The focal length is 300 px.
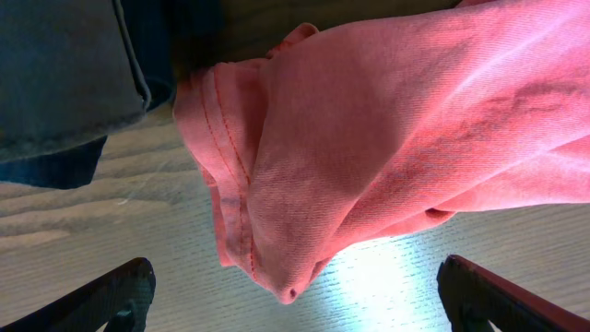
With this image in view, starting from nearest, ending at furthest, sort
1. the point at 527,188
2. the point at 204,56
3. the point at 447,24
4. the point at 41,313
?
the point at 41,313 → the point at 447,24 → the point at 204,56 → the point at 527,188

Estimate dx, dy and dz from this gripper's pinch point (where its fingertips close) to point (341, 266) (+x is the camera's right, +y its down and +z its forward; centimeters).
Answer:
(3.0, 3.1, 10.1)

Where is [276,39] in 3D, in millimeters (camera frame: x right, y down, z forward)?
(-11, -63, 147)

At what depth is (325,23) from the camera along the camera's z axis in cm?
14.7

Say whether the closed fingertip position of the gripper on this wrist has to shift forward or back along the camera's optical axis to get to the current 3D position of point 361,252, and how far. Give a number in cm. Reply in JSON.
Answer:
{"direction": "forward", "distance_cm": 9.9}

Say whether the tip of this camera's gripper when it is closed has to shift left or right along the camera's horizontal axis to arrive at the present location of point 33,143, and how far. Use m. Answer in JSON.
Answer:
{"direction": "left", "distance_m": 0.045}

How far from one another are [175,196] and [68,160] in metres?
0.073

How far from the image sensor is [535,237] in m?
0.201

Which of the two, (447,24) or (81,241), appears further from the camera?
(81,241)

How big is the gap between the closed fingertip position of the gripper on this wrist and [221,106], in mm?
71

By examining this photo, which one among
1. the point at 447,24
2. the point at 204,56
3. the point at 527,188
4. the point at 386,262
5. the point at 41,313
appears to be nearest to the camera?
the point at 41,313

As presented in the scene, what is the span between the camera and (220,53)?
14.7 centimetres

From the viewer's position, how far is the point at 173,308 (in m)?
0.195

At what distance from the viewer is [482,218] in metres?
0.192

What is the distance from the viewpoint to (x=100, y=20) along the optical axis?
6.0 centimetres

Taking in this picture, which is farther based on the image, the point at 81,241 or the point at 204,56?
the point at 81,241

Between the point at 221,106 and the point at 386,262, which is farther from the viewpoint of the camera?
the point at 386,262

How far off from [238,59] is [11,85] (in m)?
0.109

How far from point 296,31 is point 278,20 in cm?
1.1

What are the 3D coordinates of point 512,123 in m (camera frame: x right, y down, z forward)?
(0.102, -0.021, 0.141)

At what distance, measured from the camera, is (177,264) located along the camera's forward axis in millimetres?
184

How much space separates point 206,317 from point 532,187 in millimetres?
216

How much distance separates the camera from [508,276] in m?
0.210

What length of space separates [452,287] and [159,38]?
0.412ft

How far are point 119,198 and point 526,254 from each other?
10.45 inches

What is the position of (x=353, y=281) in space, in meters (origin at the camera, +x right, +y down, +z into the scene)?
(0.038, 0.077, 0.201)

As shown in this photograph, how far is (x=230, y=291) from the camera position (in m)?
0.194
